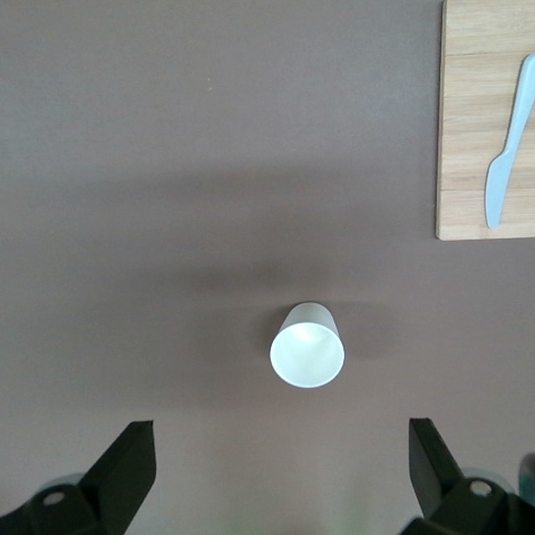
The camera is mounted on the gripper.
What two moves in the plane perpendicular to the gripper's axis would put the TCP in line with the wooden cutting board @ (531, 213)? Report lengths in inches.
right: 10 inches, then up: 3 inches
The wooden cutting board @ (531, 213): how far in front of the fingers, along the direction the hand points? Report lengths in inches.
about 12 inches
